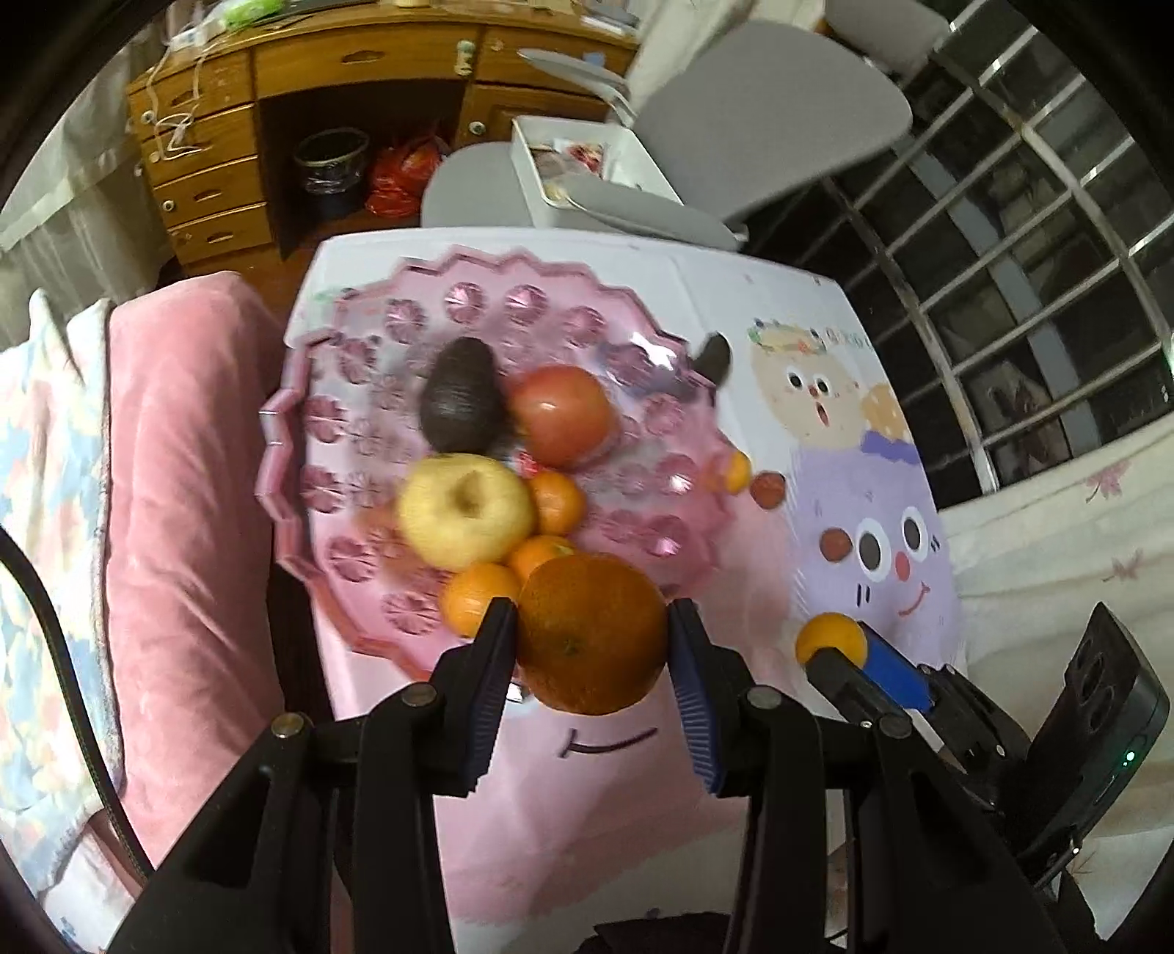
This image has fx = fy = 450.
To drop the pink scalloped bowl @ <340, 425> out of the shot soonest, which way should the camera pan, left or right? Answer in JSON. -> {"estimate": "right"}
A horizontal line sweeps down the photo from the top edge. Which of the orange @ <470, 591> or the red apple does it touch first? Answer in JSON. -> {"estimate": "the red apple"}
